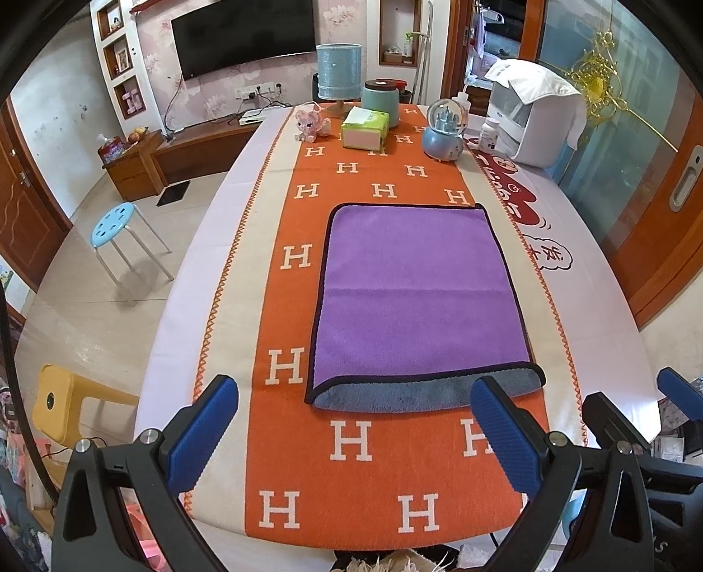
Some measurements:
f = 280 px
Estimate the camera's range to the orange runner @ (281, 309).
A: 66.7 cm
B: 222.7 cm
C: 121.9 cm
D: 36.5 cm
D
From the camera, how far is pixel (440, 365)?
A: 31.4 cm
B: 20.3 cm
A
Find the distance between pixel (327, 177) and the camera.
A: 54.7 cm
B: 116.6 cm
A
